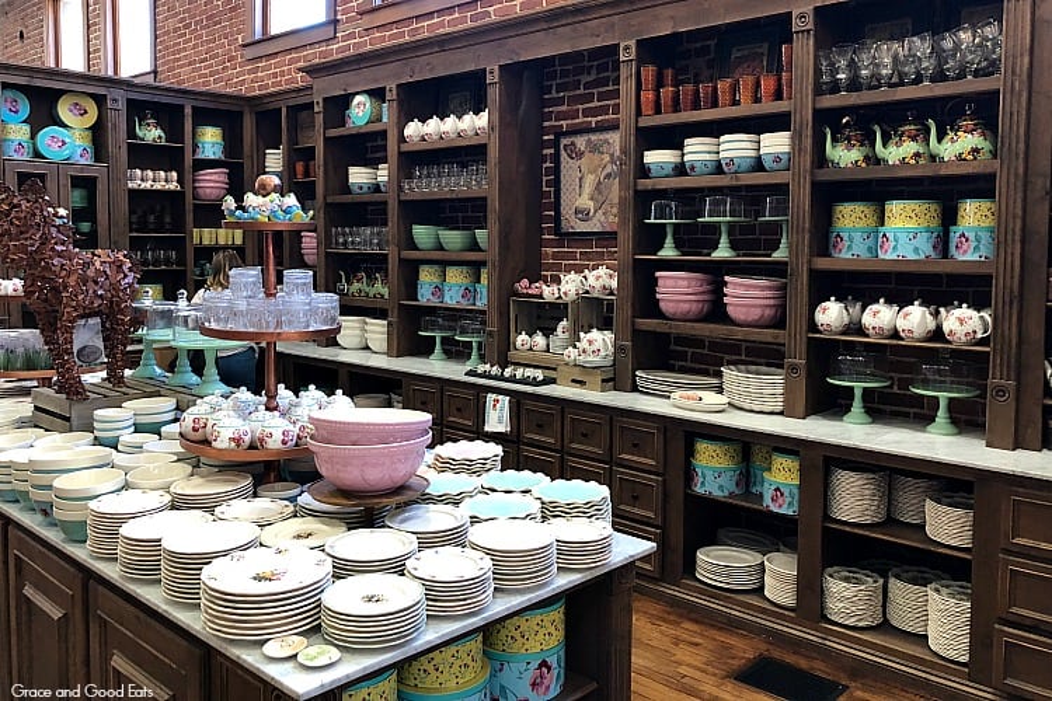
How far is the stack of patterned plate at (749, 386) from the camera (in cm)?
401.6
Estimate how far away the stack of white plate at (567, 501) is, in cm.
245.7
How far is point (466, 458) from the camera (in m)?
2.818
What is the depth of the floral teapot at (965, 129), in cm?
339.5
